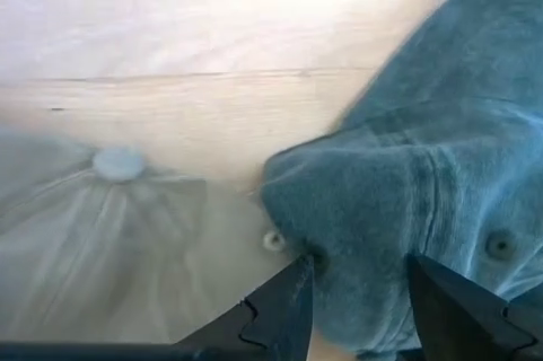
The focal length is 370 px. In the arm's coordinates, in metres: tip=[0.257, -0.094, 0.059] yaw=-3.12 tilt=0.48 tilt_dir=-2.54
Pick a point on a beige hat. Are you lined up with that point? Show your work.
Beige hat: at (112, 249)
Going straight down, the gripper lands at: (336, 263)
Offset right in the picture ≈ -0.070 m
Offset up in the picture ≈ 0.002 m
Picture right, in the arm's axes = (cos(yaw), sin(yaw)) = (cos(-3.12), sin(-3.12)) = (-1.000, -0.022)
Picture up, in the arm's axes = (-sin(yaw), cos(yaw)) = (0.022, -1.000)
Move = offset right × picture right + offset up × picture up = -0.070 × (-1.000, -0.022) + 0.002 × (0.022, -1.000) = (0.070, 0.000) m
Goal = tip + move = (0.257, -0.094) + (0.070, 0.000) = (0.327, -0.094) m
Distance to move = √(0.070² + 0.000²) = 0.070 m
Lined up (within 0.02 m)? 0.070 ≥ 0.02, so no
